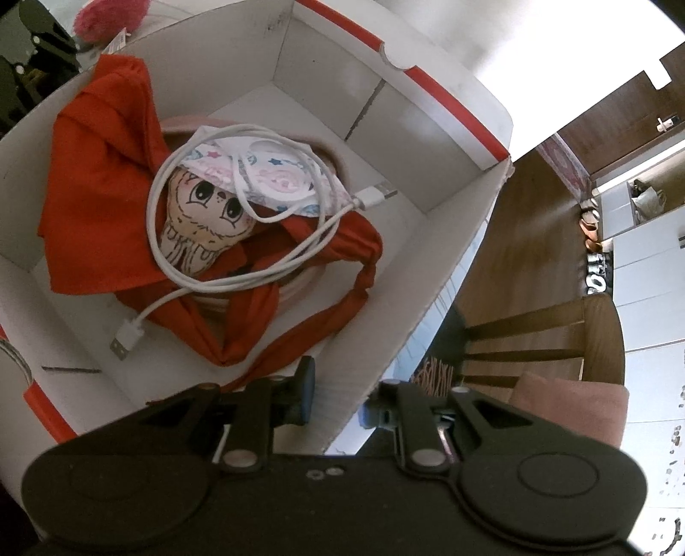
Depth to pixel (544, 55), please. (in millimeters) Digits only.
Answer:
681
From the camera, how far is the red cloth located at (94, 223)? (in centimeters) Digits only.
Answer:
11.1
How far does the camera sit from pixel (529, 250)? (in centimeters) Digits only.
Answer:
152.9
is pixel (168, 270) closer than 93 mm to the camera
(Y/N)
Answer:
N
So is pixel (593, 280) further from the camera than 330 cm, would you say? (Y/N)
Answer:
N
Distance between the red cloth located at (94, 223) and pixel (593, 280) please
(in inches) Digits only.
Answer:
96.2
